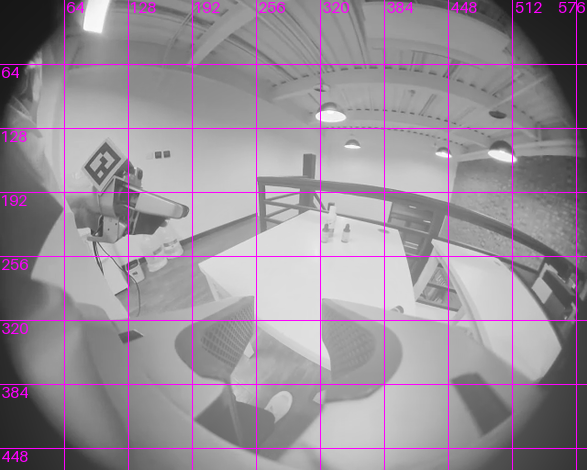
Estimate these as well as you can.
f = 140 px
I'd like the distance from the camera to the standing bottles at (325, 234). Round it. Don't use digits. Fifty-four centimetres.
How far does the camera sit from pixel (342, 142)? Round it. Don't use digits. Four hundred ninety-three centimetres.
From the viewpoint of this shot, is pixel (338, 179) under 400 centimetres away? No.
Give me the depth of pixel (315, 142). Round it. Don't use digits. Four hundred fifty-four centimetres.
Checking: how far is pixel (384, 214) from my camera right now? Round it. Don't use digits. Four hundred ninety-seven centimetres.
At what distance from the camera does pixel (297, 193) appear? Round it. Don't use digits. One hundred ninety-two centimetres.
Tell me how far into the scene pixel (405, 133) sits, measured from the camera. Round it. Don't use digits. Three hundred sixty-one centimetres.
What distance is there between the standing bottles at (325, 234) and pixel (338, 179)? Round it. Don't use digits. Five hundred seventy-four centimetres.
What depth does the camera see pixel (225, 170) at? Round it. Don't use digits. Two hundred twenty-six centimetres.
